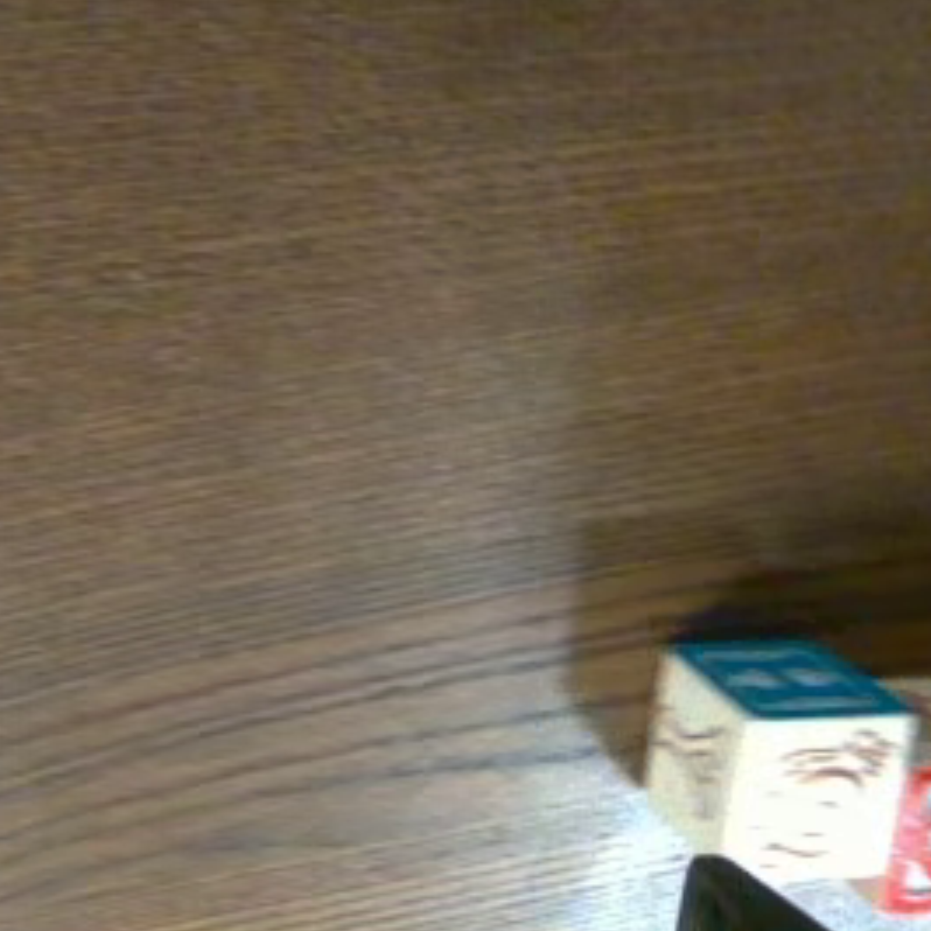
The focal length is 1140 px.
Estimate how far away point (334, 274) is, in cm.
17.6
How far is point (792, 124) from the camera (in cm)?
18.2
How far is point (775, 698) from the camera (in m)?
0.189
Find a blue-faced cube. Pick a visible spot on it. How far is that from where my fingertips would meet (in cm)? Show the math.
Where the fingertips would meet: pixel (302, 926), depth ≈ 9.5 cm
Blue-faced cube: pixel (782, 729), depth ≈ 18.1 cm
Ahead = object depth − fingertip depth = 18.1 − 9.5 = 8.6 cm
Right of the fingertips ≈ 7.6 cm
Down from the fingertips ≈ -0.1 cm
Straight-line distance = √(ahead² + right² + down²) = √(8.6² + 7.6² + (-0.1)²) = 11.5 cm
